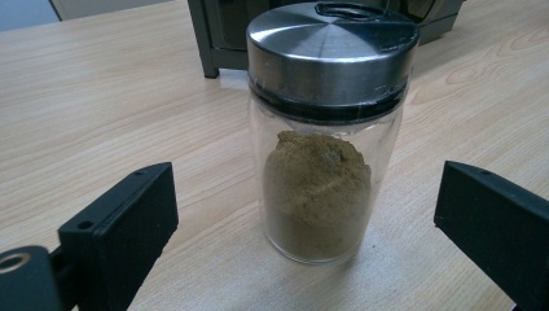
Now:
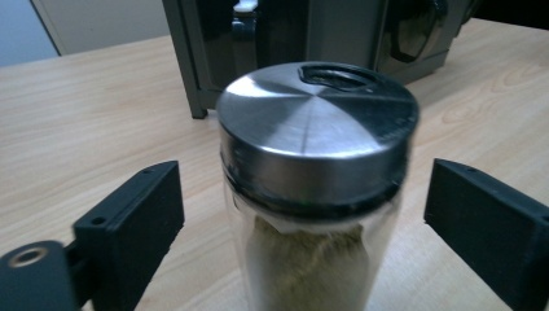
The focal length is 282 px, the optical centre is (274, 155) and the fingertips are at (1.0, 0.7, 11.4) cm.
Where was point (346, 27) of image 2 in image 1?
out of view
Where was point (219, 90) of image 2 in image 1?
[231, 48]
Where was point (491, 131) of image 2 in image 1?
[492, 91]
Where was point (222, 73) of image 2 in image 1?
[234, 33]
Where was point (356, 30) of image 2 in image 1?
out of view
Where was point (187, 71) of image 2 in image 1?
[201, 31]
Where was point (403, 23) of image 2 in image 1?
out of view
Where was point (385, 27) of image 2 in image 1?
out of view
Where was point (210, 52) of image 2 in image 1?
[224, 13]
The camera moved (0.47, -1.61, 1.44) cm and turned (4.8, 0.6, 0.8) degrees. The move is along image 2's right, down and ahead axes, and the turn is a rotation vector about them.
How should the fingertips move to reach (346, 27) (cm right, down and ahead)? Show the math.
Match in image 1: out of view, so can't triangulate
Depth by eye: about 19.2 cm
Right of the camera = (x - centre x) * depth / focal length = (346 - 274) * 19.2 / 282 = 4.9 cm
Down from the camera = (y - centre y) * depth / focal length = (27 - 155) * 19.2 / 282 = -8.7 cm
From the fingertips = (right, down, depth) - fingertips = (4.9, -8.7, 19.2) - (1.0, 0.7, 11.4) = (3.9, -9.4, 7.8) cm
Would the fingertips close on that exact spot? no
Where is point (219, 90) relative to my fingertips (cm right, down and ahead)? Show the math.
Match in image 1: (231, 48)
Lens distortion: small
With the camera's turn undone = (231, 48) rotated by (-4.8, -0.6, -0.8) degrees = (228, 75)
Disparity in y = 75 - 90 = -15 px
Pixels from centre = 75 - 155 = -80 px
Depth = (focal length * move down - pixels from centre * move ahead) / disparity = (282 * (-1.61) - (-80) * 1.44) / (-15) = (-454.02 - (-115.2)) / (-15) = -338.82 / (-15) = 22.6 cm
Right of the camera = (x - centre x) * depth / focal length = (219 - 274) * 22.6 / 282 = -4.4 cm
Down from the camera = (y - centre y) * depth / focal length = (90 - 155) * 22.6 / 282 = -5.2 cm
From the fingertips = (right, down, depth) - fingertips = (-4.4, -5.2, 22.6) - (1.0, 0.7, 11.4) = (-5.4, -5.9, 11.2) cm
Would the fingertips close on that exact spot? no
